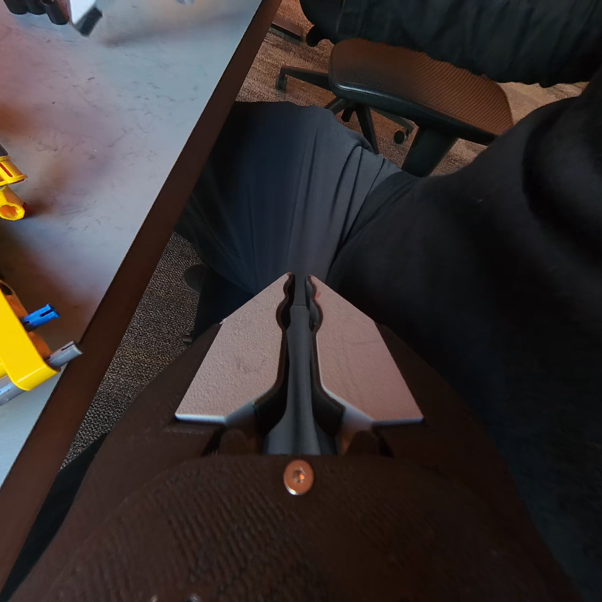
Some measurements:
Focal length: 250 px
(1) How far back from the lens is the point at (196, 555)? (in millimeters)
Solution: 41 millimeters.
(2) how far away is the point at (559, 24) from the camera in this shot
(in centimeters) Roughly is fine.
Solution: 20 centimeters.
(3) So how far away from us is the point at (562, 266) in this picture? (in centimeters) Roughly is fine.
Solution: 10 centimeters.
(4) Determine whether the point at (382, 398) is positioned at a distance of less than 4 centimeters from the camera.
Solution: No.
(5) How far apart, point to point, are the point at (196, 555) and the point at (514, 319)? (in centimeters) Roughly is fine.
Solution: 13 centimeters.
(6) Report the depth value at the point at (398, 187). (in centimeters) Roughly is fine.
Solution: 25 centimeters.
